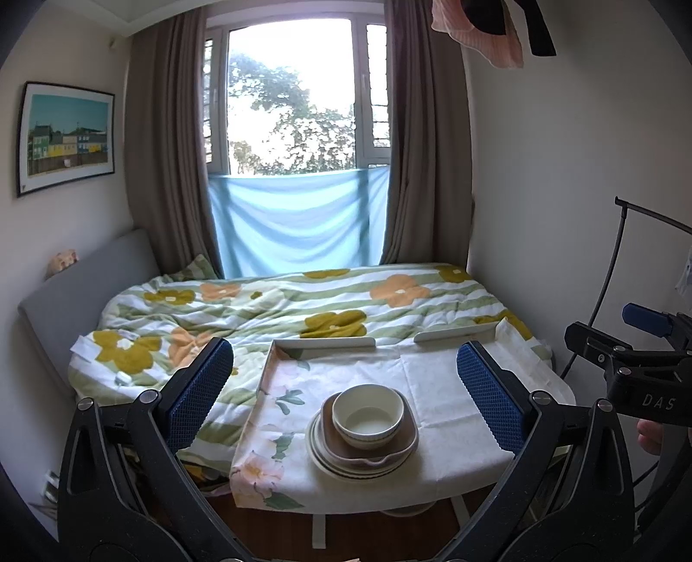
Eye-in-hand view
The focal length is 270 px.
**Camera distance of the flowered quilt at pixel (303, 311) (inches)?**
46 inches.

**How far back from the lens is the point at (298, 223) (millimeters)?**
1688 millimeters.

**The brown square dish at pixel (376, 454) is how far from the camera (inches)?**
13 inches.

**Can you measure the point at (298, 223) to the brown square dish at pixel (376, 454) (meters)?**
1.51 meters.

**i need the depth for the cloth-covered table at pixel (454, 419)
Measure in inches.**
17 inches.

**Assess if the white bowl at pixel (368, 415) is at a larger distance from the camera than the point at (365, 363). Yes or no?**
No.

